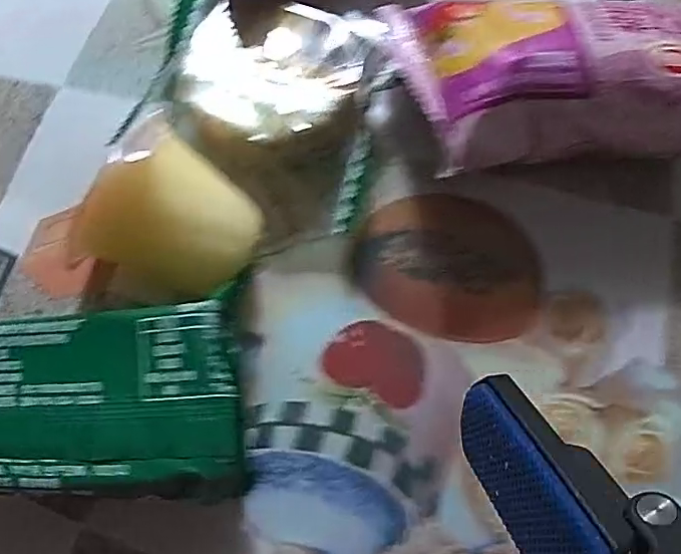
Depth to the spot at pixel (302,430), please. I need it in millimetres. 145
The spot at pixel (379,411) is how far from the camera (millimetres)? 147
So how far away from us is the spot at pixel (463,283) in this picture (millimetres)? 158
